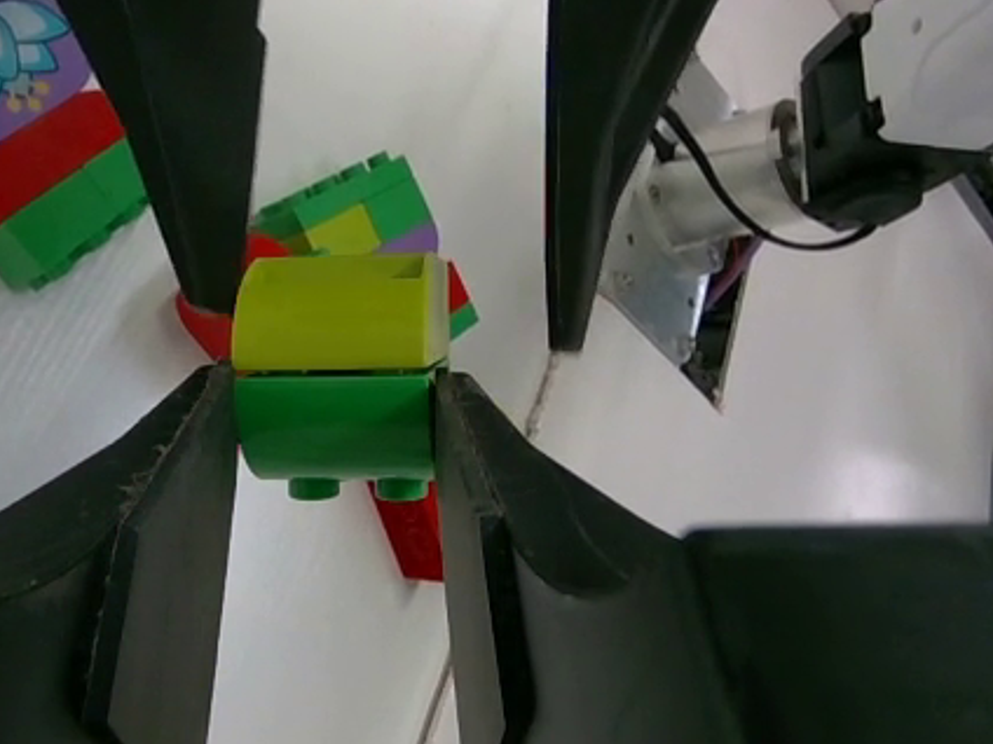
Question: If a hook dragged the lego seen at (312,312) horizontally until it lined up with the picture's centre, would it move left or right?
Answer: right

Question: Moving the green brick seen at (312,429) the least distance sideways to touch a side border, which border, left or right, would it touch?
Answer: left

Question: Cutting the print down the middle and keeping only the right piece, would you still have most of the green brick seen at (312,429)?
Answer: no

